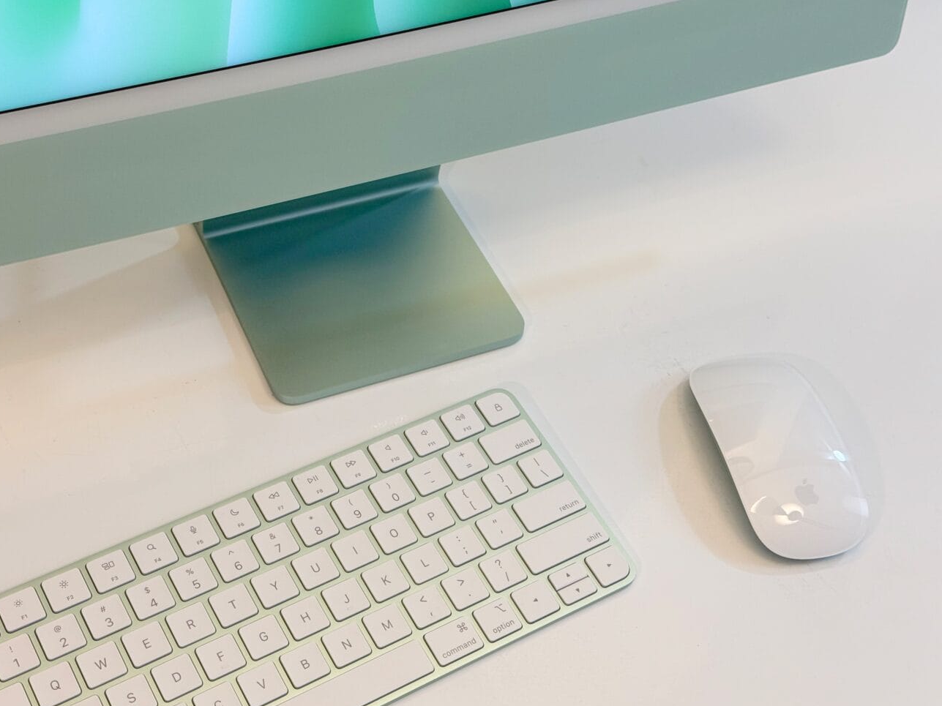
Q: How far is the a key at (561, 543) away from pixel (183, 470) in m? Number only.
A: 0.180
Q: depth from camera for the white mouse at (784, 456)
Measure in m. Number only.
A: 0.782
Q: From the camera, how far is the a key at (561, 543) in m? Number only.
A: 0.764
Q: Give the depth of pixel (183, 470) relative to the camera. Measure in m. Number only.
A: 0.791
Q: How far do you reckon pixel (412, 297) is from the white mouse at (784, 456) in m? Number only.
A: 0.204
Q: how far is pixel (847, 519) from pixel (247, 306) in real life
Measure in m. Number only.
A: 0.310
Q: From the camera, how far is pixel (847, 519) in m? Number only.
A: 0.772
